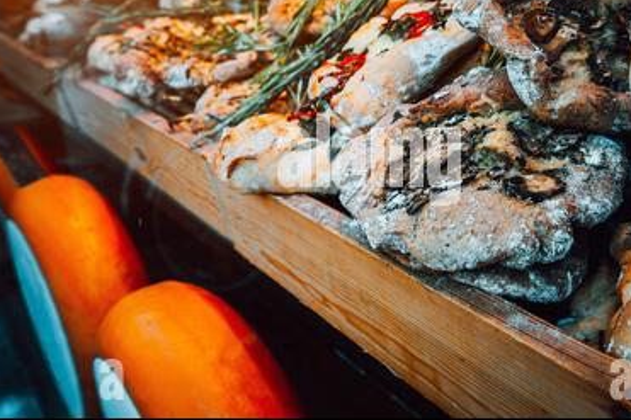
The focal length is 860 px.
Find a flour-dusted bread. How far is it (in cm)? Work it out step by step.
Pixel: (477, 181)
Endpoints: (334, 177), (619, 187)
Apparent size = √((619 − 334)² + (187 − 177)²) = 285 px
Physical size ≈ 16.3 cm
Distance = focal length × physical size ÷ apparent size = 860 × 16.3 ÷ 285 = 49.2 cm
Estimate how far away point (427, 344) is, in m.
0.523
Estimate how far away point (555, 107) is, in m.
0.482
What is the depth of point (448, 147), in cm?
51.2
